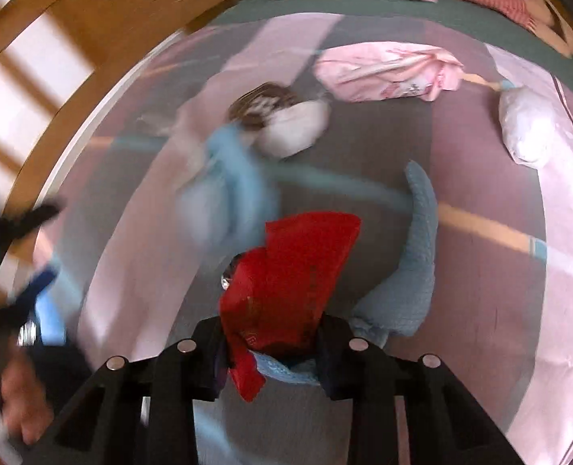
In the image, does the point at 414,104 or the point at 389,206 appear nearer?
the point at 389,206

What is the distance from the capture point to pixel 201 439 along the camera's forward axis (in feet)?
0.402

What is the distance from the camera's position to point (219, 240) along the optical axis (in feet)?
0.595

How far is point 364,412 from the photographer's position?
0.157ft

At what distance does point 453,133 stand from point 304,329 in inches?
8.10

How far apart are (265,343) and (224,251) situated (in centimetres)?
9.9

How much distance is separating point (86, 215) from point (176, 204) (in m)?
0.175

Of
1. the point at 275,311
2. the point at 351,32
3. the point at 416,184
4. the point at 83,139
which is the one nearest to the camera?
the point at 275,311

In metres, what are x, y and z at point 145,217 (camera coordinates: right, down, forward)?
(-0.138, -0.015, 0.214)

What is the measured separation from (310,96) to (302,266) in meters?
0.203

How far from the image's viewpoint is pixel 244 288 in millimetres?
90

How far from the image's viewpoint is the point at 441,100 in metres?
0.185

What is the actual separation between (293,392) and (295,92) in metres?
0.266

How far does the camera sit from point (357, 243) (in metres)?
0.156

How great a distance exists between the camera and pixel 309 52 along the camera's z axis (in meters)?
0.265

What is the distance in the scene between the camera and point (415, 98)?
0.193 meters

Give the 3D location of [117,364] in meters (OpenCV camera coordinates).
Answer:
(-0.055, 0.043, 0.058)

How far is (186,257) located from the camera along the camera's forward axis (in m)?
0.183

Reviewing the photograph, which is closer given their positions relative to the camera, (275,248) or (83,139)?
(275,248)

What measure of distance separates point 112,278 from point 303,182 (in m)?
0.201

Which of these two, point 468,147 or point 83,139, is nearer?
point 468,147

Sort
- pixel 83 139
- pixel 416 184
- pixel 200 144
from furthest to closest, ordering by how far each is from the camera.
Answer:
pixel 83 139, pixel 200 144, pixel 416 184

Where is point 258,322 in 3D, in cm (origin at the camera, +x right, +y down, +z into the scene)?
(-1.0, 3.4, 8.9)
